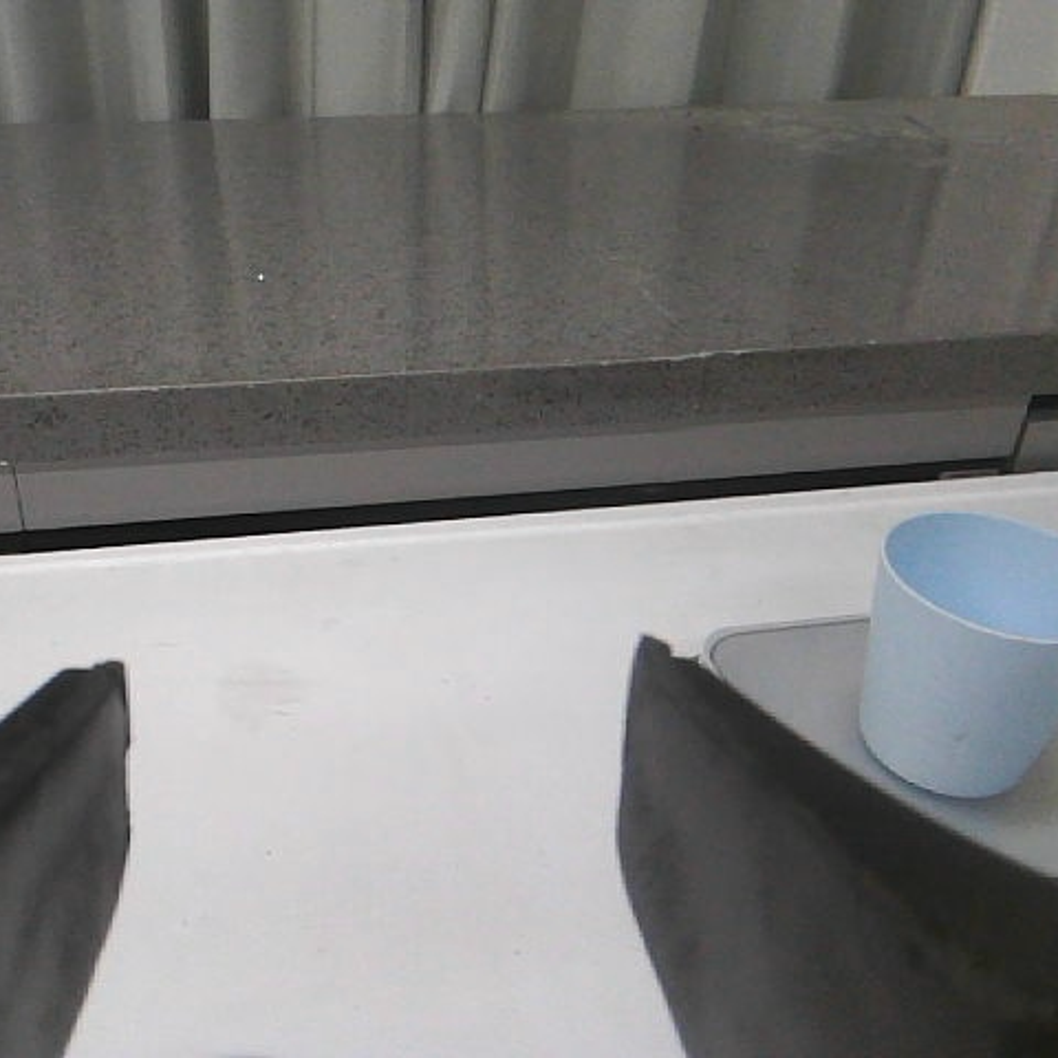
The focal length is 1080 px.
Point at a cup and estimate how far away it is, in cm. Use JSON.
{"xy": [970, 655], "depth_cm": 35.0}
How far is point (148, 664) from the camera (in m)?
0.509
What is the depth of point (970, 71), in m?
1.183
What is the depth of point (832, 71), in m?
1.170
